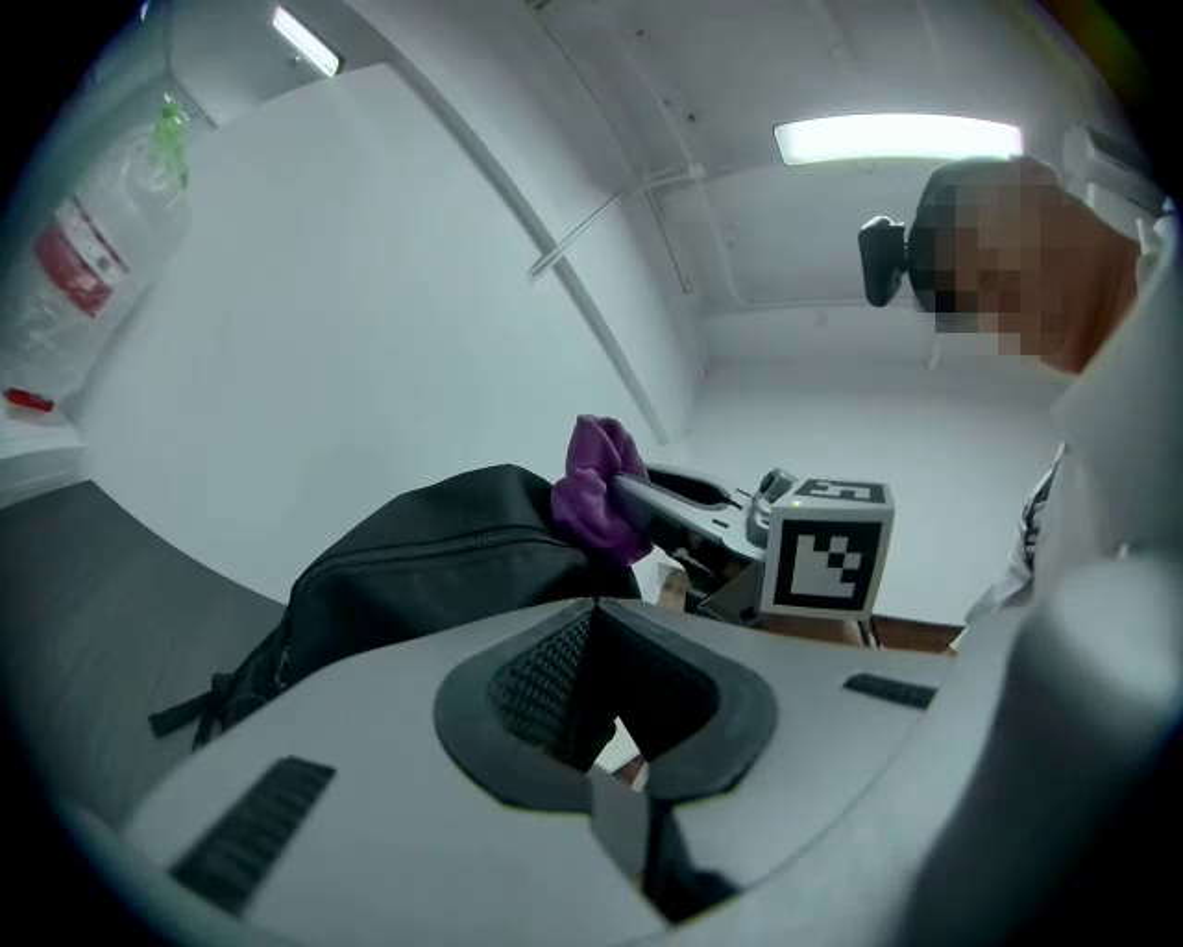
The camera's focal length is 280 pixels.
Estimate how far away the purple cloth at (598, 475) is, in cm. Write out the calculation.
True span ≈ 10.7 cm
Edges: (595, 418), (603, 552)
Apparent span = √((603 - 595)² + (552 - 418)²) = 134 px
Depth = focal length × true span / apparent span = 280 × 10.7 / 134 = 22.4 cm
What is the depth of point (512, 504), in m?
0.182
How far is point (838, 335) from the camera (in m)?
1.422
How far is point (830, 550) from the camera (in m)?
0.111
